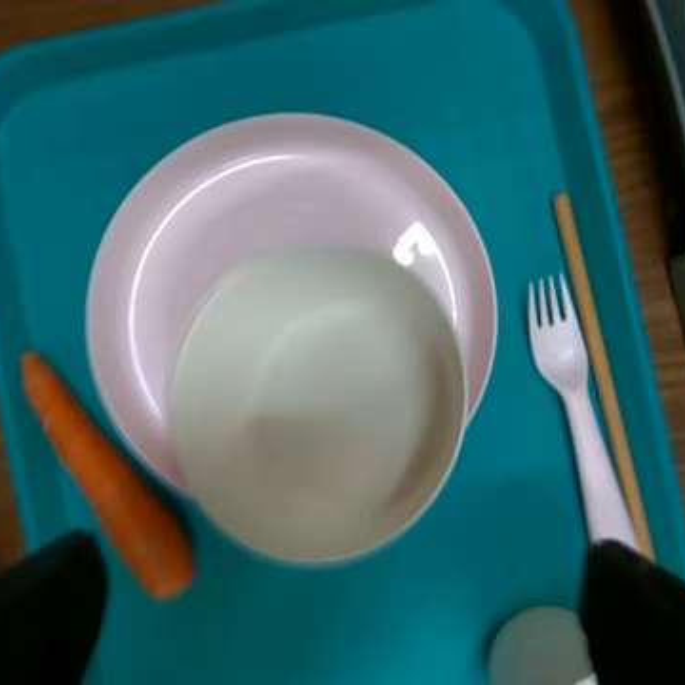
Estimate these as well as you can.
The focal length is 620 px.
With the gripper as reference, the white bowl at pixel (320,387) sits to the left.
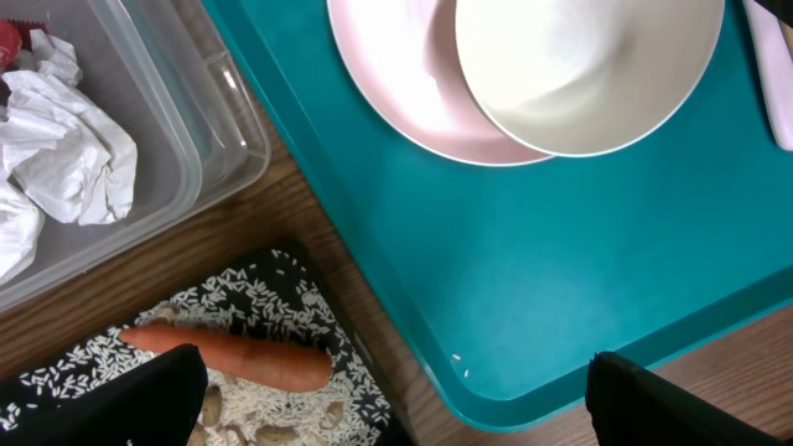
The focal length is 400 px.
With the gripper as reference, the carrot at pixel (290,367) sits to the left.
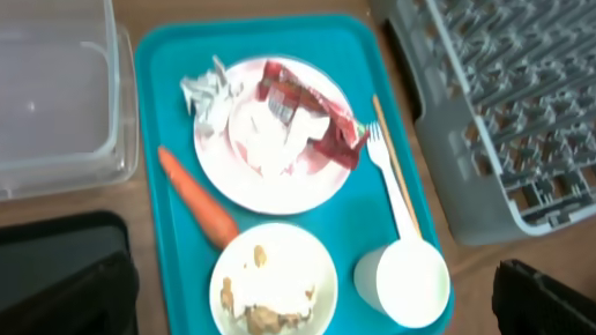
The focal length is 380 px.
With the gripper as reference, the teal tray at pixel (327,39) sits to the right.
